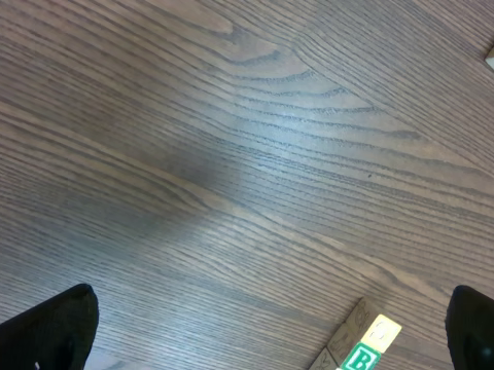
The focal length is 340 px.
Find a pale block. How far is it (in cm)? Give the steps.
Pixel: (381, 334)
Endpoints: (371, 346), (391, 320)
Size in pixels = √((391 − 371)² + (346 − 320)²) = 33 px
True size ≈ 2.9 cm
Depth = focal length × true size ÷ size in pixels = 340 × 2.9 ÷ 33 = 29.9 cm
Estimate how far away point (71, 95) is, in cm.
23.3
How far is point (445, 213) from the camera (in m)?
0.321
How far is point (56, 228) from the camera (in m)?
0.247
